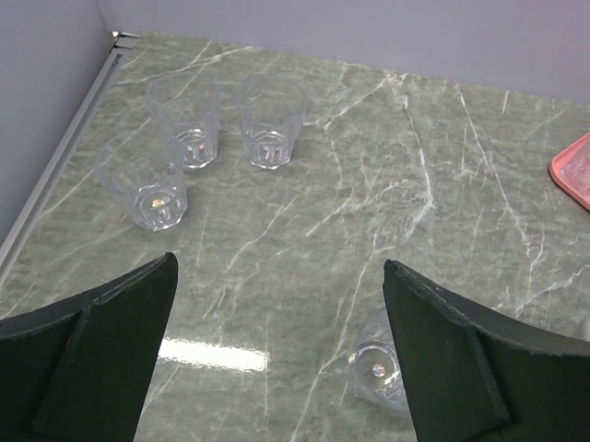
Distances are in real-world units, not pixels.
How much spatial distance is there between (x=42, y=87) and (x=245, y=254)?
1.133ft

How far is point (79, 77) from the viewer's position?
0.530 meters

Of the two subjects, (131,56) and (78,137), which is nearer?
(78,137)

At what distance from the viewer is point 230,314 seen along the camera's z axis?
38.1 cm

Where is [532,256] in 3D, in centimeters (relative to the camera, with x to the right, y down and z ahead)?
(30.3, 4.2, 45.3)

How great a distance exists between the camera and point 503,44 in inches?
21.66

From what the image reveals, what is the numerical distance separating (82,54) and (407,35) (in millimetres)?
495

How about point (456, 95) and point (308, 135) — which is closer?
point (308, 135)

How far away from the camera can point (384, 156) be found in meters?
0.510

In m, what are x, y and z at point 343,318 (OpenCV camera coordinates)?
(0.054, 0.103, 0.391)

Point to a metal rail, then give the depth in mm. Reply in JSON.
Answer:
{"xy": [55, 166], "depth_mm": 464}

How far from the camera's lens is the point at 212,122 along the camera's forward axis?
1.572 feet

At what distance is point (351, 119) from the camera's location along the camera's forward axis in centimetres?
53.8

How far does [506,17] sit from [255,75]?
14.81 inches

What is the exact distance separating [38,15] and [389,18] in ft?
1.546

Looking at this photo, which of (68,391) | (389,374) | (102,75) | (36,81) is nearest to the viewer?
(68,391)

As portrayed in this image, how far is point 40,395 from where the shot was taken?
0.071 m

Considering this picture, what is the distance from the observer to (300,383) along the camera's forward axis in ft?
1.164
